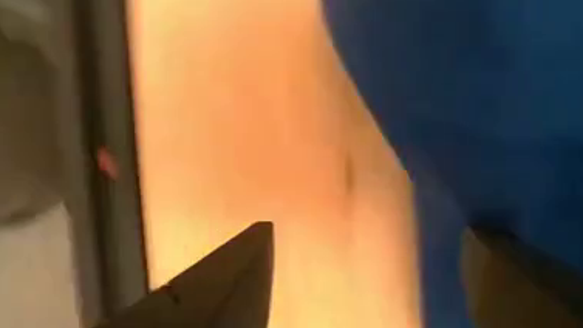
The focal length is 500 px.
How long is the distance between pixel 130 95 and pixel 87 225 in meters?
0.039

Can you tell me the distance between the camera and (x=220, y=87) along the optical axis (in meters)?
0.138

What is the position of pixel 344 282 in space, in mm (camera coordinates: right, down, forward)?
(16, 35, 150)

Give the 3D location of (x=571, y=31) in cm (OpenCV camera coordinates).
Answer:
(6.2, -2.9, 10.5)

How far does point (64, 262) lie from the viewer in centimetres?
15.8

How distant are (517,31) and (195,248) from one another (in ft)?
0.338

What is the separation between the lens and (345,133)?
5.55 inches

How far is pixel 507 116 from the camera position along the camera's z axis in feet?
0.361

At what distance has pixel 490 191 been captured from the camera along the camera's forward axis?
115 mm

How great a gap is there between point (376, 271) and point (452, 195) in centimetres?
4.1

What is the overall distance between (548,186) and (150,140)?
0.103 metres

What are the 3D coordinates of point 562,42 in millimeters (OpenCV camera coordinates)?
(60, -27, 105)

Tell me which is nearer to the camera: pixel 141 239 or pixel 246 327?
pixel 246 327

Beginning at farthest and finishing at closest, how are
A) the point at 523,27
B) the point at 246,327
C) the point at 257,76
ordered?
the point at 257,76, the point at 523,27, the point at 246,327

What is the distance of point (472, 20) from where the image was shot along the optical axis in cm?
10.7

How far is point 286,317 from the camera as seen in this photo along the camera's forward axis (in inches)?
6.03

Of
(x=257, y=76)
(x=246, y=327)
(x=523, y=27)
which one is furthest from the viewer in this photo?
(x=257, y=76)

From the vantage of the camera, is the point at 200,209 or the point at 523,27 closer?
the point at 523,27

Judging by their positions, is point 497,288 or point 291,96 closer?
point 497,288

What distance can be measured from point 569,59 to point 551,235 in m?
0.041

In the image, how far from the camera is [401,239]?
0.147m

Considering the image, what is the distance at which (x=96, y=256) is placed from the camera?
14.9 cm
